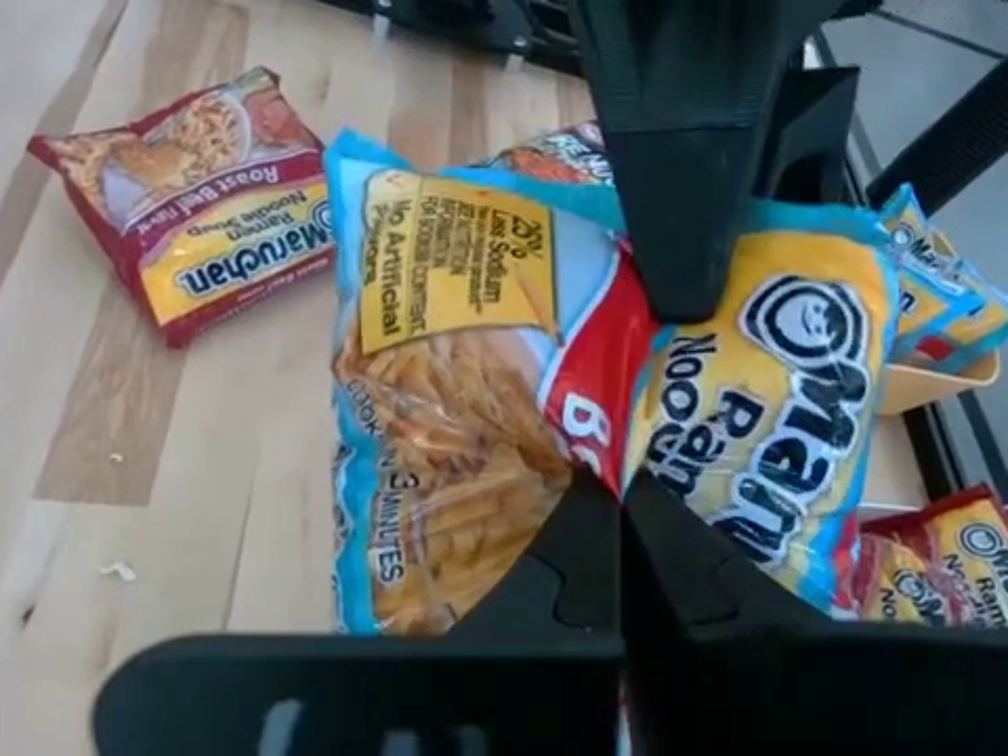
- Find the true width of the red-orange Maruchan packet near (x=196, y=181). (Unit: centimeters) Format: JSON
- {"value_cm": 12.6}
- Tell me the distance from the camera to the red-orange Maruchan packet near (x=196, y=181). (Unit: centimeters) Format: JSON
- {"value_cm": 36.2}
